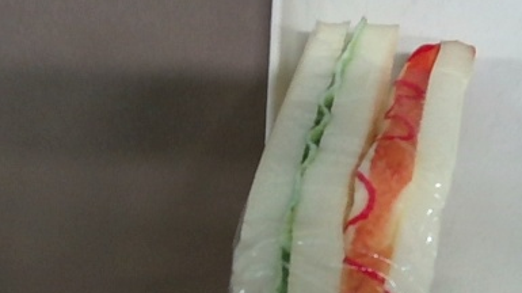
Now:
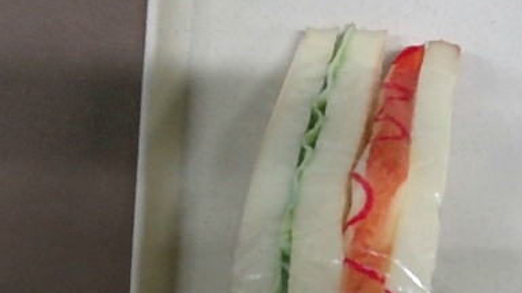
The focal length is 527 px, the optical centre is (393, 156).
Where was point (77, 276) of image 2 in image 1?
[209, 217]
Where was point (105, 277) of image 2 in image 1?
[233, 218]
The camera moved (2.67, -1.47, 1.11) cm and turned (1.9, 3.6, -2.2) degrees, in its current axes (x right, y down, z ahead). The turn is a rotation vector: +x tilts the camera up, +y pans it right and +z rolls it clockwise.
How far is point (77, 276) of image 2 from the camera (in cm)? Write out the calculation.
Same point in image 1: (209, 217)
Lens distortion: small
With the camera's turn undone = (209, 217) rotated by (-1.9, -3.6, 2.2) degrees = (167, 229)
Shift in x = 167 - 77 = 90 px
Pixels from centre = 167 - 393 = -226 px
Depth = (focal length × move right - pixels from centre × move ahead) / shift = (527 × 2.67 - (-226) × 1.11) / 90 = (1407.09 - (-250.86)) / 90 = 1657.95 / 90 = 18.4 cm
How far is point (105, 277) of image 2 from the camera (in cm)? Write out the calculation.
Same point in image 1: (233, 218)
Lens distortion: small
With the camera's turn undone = (233, 218) rotated by (-1.9, -3.6, 2.2) degrees = (193, 230)
Shift in x = 193 - 105 = 88 px
Pixels from centre = 193 - 393 = -200 px
Depth = (focal length × move right - pixels from centre × move ahead) / shift = (527 × 2.67 - (-200) × 1.11) / 88 = (1407.09 - (-222)) / 88 = 1629.09 / 88 = 18.5 cm
